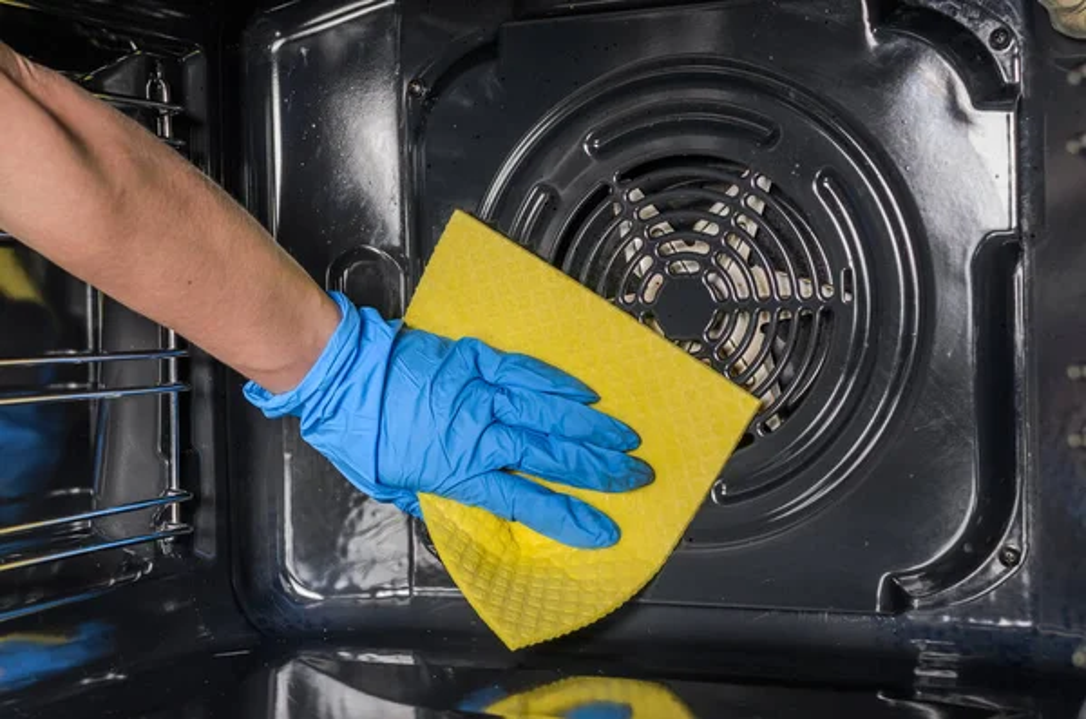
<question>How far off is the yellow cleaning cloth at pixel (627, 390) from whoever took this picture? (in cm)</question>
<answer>88.0 cm</answer>
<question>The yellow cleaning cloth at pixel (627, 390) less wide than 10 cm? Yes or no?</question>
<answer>no</answer>
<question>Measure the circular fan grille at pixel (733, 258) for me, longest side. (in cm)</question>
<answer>23.2 cm</answer>
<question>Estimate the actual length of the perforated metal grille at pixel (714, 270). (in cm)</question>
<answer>14.2 cm</answer>
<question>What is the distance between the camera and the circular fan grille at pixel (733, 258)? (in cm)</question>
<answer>90.8 cm</answer>
